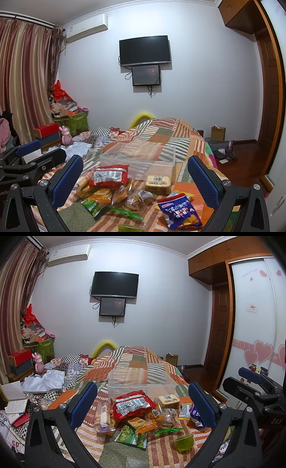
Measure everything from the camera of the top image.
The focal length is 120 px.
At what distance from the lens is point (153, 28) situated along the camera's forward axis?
156.2cm

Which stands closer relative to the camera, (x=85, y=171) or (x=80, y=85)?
(x=85, y=171)

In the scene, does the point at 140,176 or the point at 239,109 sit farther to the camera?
the point at 239,109

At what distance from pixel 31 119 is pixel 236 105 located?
124.44 inches

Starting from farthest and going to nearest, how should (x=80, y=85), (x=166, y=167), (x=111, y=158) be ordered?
1. (x=80, y=85)
2. (x=111, y=158)
3. (x=166, y=167)

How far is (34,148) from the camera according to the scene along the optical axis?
0.158 m

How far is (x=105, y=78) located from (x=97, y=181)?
71.06 inches

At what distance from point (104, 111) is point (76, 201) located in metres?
1.790

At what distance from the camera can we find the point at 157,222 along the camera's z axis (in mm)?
201

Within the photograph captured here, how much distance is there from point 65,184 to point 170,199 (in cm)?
24.6

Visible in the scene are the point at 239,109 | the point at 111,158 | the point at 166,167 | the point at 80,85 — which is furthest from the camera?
the point at 80,85

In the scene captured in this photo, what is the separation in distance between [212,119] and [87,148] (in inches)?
68.15

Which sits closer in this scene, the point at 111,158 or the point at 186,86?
the point at 111,158

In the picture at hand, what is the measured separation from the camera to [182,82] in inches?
66.12

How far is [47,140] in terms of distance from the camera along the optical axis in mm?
998

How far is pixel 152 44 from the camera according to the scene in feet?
5.131

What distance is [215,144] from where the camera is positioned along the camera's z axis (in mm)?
1440

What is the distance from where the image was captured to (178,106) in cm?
176.3

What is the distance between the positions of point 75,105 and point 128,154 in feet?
6.022

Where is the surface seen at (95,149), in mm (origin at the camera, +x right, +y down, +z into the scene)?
(-452, 323, 1106)

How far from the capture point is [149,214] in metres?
0.224

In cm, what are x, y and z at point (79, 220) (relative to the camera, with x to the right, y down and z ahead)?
(-14.8, 25.0, 18.7)

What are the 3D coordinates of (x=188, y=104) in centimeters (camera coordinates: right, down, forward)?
(65.9, -17.3, 172.9)
